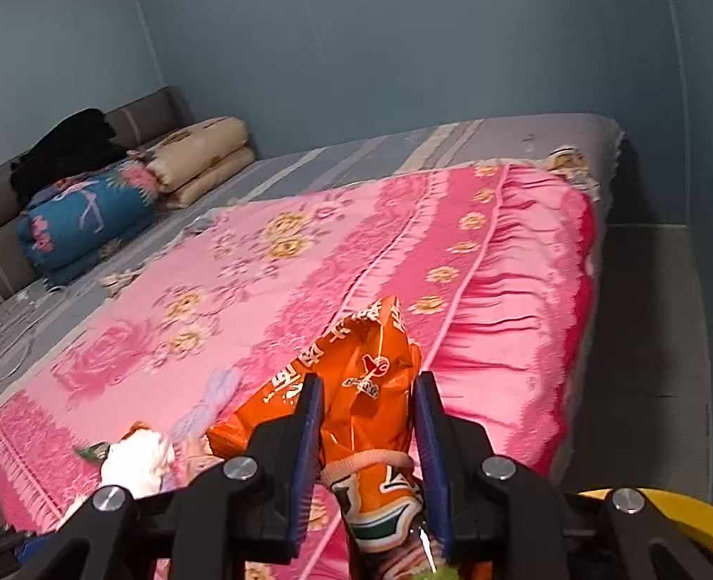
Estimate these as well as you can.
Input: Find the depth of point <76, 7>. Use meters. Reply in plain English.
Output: Maybe 1.78 m.
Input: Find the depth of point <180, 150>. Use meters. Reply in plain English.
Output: Maybe 1.88 m.
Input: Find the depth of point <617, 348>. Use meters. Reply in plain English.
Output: Maybe 1.03 m.
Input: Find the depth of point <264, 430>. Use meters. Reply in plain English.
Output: Maybe 0.10 m.
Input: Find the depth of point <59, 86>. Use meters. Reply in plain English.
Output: Maybe 1.84 m.
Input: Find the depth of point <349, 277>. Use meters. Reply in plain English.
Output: Maybe 0.77 m.
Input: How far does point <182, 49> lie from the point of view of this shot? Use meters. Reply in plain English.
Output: Roughly 2.18 m.
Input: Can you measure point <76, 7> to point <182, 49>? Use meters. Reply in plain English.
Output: It comes to 0.79 m.
